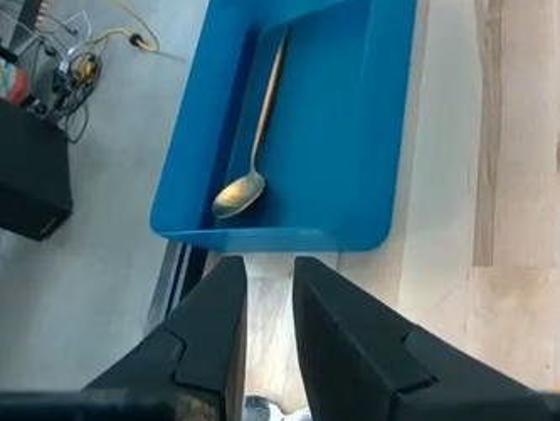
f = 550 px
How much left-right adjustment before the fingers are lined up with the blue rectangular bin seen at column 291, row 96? Right by 52 mm.
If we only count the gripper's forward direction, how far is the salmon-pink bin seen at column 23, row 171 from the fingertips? I can't spot any salmon-pink bin.
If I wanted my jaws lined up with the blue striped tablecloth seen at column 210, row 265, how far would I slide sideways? This photo doesn't show any blue striped tablecloth.
